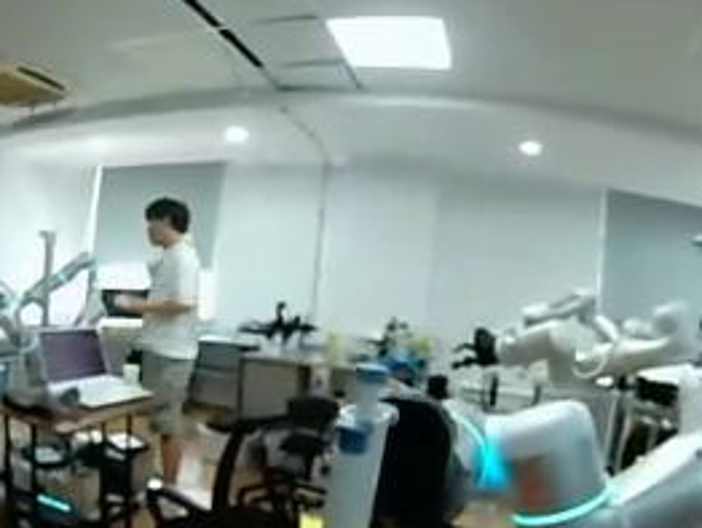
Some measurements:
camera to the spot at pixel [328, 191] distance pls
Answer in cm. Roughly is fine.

about 524 centimeters

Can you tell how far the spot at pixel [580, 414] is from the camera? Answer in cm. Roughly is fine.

about 49 centimeters

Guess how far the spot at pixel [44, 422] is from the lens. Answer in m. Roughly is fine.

about 1.57 meters

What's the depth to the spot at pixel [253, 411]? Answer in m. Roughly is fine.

about 3.96 meters

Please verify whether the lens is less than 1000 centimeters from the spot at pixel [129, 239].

yes

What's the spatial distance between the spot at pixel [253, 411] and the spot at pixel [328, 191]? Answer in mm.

about 2210 millimeters

